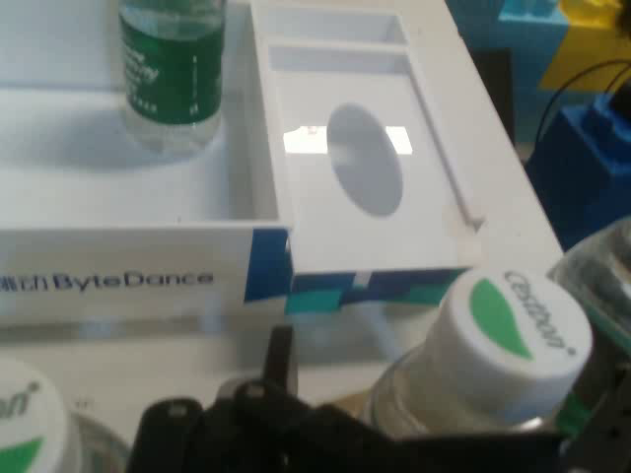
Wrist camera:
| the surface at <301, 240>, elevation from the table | 7.4 centimetres. |
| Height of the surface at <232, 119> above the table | 0.0 centimetres. |
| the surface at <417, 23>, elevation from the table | 0.0 centimetres. |
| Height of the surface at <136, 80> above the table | 6.2 centimetres. |
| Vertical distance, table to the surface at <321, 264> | 7.4 centimetres. |
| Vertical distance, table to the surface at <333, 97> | 7.5 centimetres. |
